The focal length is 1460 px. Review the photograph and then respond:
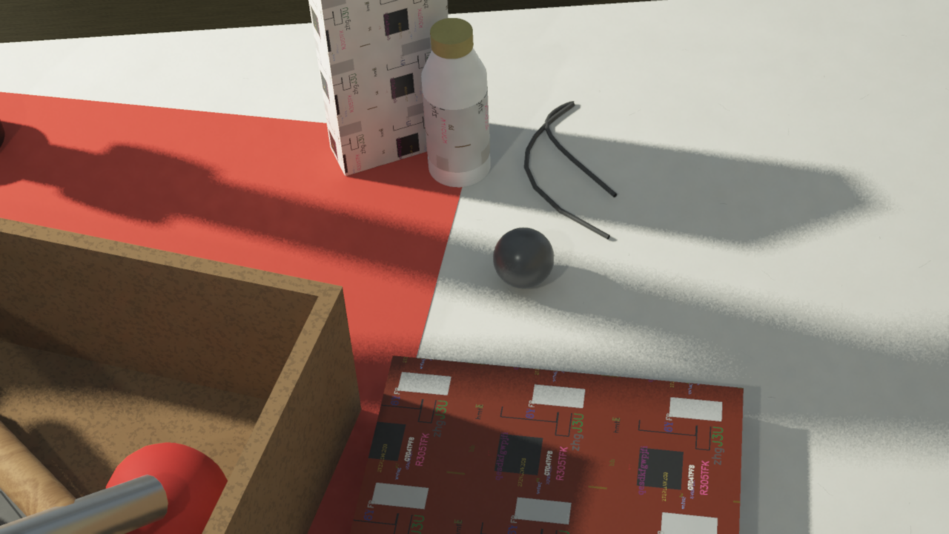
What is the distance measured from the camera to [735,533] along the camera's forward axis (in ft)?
2.787

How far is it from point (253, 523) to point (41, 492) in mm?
114

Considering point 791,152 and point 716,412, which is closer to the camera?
point 716,412

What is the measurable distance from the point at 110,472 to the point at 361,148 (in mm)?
313

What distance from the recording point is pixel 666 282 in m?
1.020

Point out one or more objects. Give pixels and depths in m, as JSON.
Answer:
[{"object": "ball", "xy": [523, 257], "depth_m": 0.990}]

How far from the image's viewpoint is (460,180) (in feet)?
3.568

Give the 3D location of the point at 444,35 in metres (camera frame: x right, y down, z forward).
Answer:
(-0.021, -0.160, 1.011)

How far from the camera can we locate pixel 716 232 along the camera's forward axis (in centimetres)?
105.1

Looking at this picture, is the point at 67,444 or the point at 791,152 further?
the point at 791,152

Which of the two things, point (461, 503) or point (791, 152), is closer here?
point (461, 503)

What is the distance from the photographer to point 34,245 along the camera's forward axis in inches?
35.75

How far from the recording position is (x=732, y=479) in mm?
875

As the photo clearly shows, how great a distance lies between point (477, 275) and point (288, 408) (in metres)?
0.254

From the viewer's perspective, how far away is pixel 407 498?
875mm

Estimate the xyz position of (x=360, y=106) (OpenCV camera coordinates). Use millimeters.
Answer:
(-83, -117, 1063)

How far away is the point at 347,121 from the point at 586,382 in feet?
0.920

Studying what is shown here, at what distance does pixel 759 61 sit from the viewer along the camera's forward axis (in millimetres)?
1181
